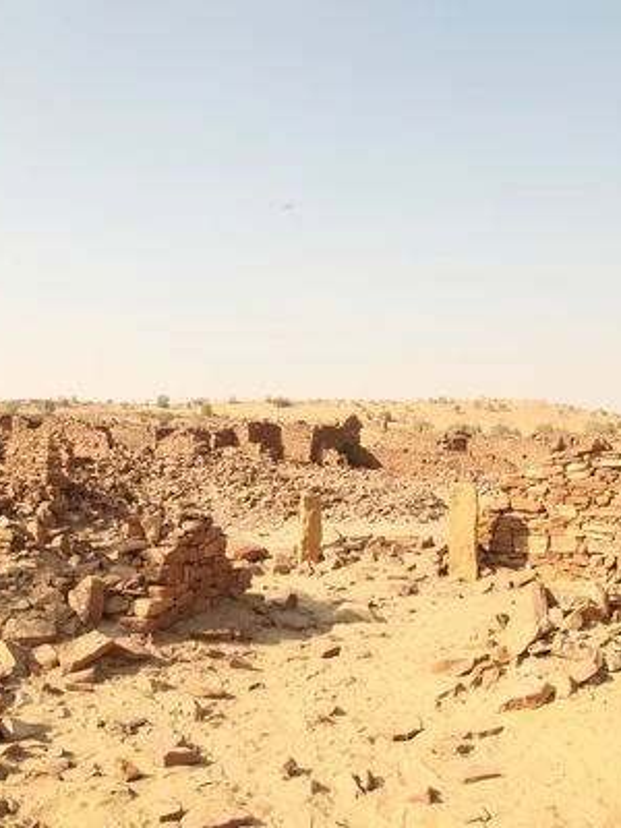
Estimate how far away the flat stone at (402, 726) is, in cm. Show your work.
Endpoints: (376, 728), (423, 728)
Actual size ≈ 38.6 cm
Size in the image = 423 - 376 = 47 px
Focal length ≈ 810 px
Distance from the camera = focal length × actual size / size in the image = 810 × 38.6 / 47 = 665.2 cm
